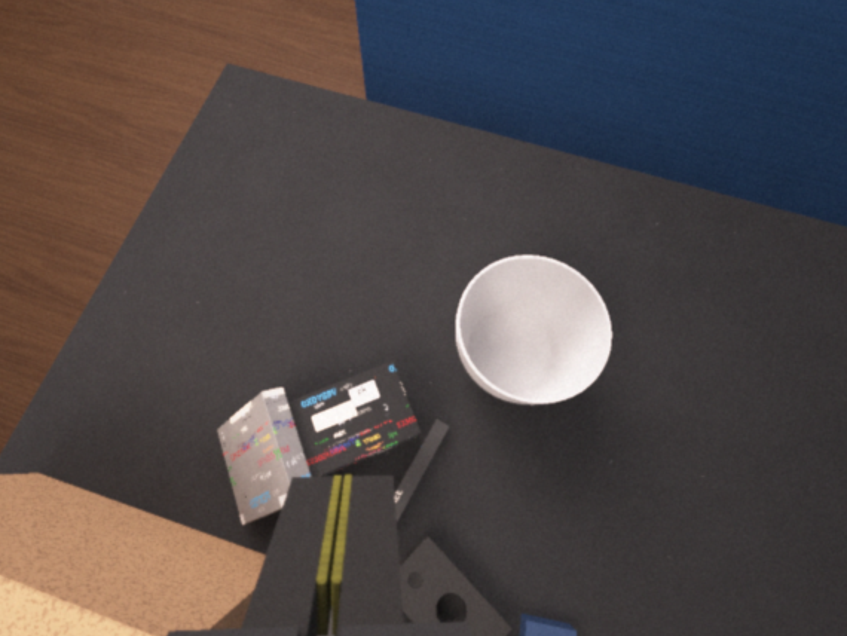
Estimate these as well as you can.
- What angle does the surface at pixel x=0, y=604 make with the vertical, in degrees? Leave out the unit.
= 90
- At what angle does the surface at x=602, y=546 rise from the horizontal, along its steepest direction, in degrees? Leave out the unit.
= 0
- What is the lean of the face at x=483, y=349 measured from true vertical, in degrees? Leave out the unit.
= 90
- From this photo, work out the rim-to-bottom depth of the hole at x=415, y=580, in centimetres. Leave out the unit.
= 0.3
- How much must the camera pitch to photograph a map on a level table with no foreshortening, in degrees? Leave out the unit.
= 16
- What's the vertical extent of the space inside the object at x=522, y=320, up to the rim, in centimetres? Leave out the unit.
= 7.0
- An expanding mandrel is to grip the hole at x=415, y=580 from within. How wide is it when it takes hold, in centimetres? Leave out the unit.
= 0.9
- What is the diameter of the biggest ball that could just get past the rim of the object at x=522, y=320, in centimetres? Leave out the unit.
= 8.9
